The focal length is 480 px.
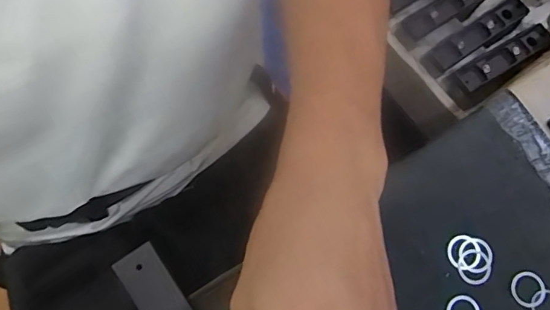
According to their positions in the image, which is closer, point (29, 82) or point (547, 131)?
point (29, 82)

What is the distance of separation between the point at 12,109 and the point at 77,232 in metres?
0.20

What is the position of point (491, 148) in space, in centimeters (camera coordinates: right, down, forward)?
(17.5, -0.6, 37.6)

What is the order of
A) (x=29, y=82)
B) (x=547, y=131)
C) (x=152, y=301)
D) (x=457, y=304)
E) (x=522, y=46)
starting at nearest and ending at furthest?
1. (x=29, y=82)
2. (x=152, y=301)
3. (x=457, y=304)
4. (x=547, y=131)
5. (x=522, y=46)

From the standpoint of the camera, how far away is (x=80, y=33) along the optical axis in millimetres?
270

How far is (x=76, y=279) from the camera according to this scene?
451 millimetres

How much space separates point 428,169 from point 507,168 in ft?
0.22

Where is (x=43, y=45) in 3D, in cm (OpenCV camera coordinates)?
(-12.2, -5.8, 26.3)

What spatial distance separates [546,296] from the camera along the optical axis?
0.34 metres

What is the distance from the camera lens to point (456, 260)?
352 millimetres

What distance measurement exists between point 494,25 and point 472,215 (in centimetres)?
30.5

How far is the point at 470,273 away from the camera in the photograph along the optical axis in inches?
13.74

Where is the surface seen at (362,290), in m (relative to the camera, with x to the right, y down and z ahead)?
(0.037, 0.058, 0.203)

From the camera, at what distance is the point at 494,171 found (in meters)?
0.37

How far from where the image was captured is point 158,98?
351 mm

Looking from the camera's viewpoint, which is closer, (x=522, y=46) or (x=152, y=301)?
(x=152, y=301)

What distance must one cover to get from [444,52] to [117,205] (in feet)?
1.29

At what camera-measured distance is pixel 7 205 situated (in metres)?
0.34

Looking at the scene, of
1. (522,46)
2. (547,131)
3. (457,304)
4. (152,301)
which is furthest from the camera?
(522,46)

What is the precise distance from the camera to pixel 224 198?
482 mm

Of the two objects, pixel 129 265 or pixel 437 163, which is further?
pixel 437 163

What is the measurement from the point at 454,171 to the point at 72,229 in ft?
1.13

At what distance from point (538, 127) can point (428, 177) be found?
0.10 meters
